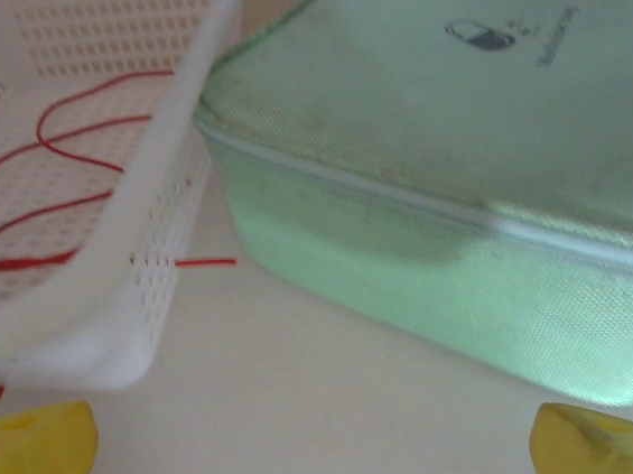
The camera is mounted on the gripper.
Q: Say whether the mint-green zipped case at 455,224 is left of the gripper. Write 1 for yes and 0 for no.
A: 0
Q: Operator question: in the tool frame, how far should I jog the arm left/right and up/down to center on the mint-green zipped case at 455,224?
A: Right 4.4 cm, up 2.3 cm.
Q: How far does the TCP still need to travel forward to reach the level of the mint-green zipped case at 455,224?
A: Approx. 5.9 cm.
